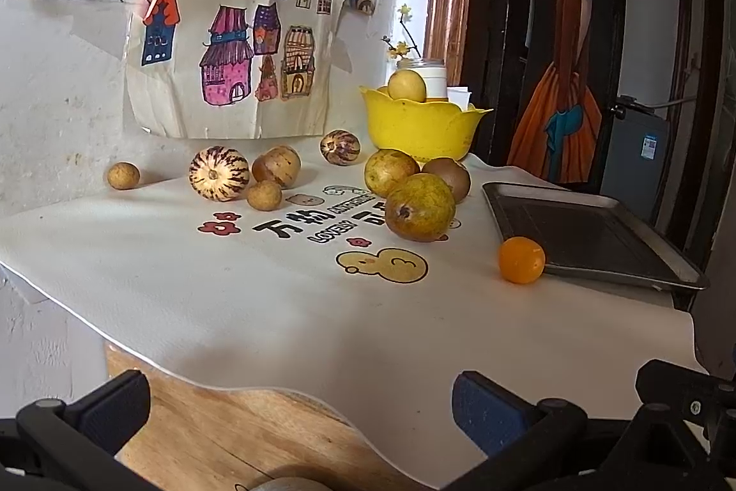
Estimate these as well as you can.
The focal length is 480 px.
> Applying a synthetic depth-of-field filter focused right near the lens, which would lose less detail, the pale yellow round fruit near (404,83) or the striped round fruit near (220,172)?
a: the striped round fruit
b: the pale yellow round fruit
a
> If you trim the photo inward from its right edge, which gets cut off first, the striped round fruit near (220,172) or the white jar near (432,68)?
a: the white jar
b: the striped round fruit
a
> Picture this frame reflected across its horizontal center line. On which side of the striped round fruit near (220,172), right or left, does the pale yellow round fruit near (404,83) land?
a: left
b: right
b
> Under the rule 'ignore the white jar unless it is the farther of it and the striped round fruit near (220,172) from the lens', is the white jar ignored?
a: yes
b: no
b
